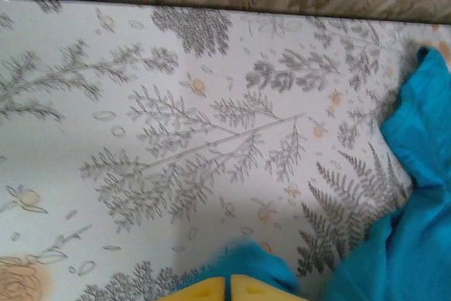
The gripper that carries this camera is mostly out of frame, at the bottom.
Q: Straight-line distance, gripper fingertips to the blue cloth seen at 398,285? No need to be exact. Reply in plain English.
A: Straight-line range from the fingertips to the blue cloth seen at 398,285: 199 millimeters.
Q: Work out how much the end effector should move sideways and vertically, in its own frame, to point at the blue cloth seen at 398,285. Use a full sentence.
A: The in-plane displacement from the gripper axis to the blue cloth seen at 398,285 amounts to 136 millimeters to the right and 102 millimeters down.
